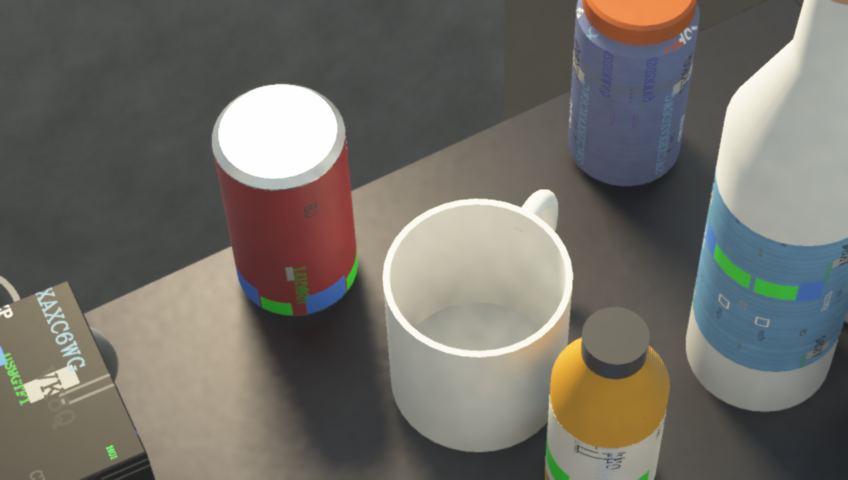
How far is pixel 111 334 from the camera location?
97.3 centimetres

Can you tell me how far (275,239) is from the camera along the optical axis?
914 millimetres

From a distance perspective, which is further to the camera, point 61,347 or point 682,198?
point 682,198

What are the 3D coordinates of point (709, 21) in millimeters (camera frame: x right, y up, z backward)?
(336, 257, -2139)

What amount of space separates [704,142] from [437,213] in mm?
211

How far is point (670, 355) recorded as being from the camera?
3.141 ft

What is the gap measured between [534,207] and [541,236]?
0.81 inches

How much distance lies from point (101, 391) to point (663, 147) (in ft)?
1.193

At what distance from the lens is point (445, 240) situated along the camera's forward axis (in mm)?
922

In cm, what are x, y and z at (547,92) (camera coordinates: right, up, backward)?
(14.2, 16.9, -208.4)

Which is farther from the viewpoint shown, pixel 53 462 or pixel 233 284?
pixel 233 284

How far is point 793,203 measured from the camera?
79.0 cm

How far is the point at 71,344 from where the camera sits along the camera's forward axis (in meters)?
0.793

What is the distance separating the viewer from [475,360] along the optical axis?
0.853 meters

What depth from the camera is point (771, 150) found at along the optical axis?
78.1cm

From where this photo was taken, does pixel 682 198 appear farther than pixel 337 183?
Yes

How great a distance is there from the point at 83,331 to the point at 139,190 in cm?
71.4

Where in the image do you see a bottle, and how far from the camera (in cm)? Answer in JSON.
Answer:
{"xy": [607, 402], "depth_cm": 81.8}
